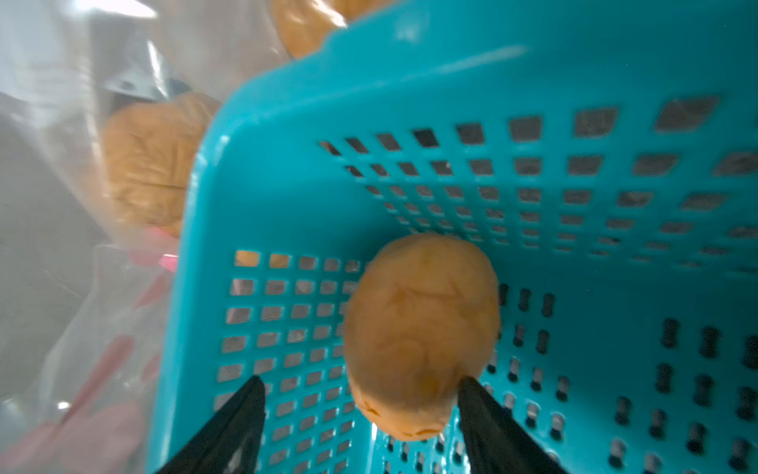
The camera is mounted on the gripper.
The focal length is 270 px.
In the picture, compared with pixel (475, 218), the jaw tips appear lower.
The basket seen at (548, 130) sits 9 centimeters from the gripper's fingertips.
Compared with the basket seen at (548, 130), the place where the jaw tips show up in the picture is lower.
